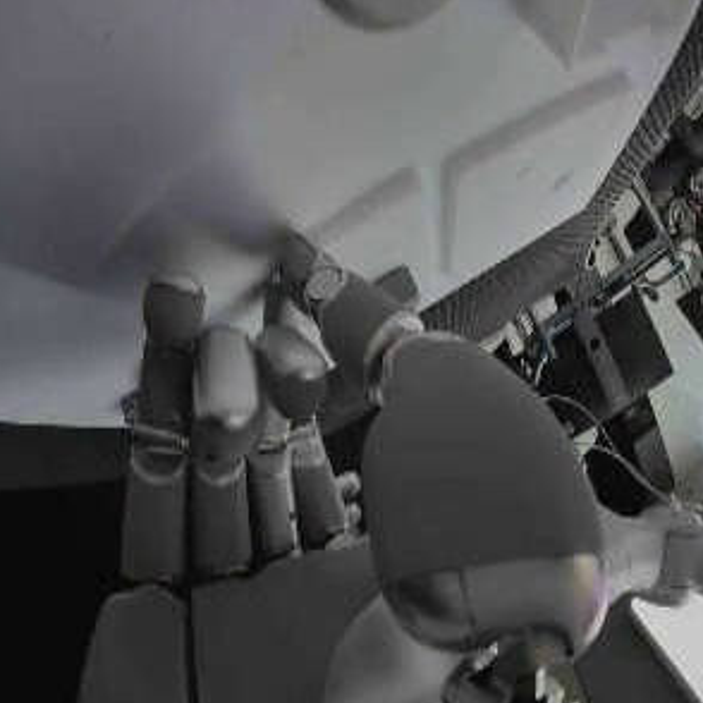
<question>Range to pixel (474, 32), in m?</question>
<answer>Roughly 0.074 metres</answer>
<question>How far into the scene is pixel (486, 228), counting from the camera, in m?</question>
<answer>Roughly 0.187 metres</answer>
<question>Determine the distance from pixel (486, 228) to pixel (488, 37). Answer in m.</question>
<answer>Roughly 0.120 metres</answer>
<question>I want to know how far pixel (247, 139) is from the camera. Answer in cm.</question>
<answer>Roughly 7.7 centimetres</answer>
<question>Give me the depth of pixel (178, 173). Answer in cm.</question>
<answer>Roughly 7.3 centimetres</answer>
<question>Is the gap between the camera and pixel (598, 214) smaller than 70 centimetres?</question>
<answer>Yes</answer>
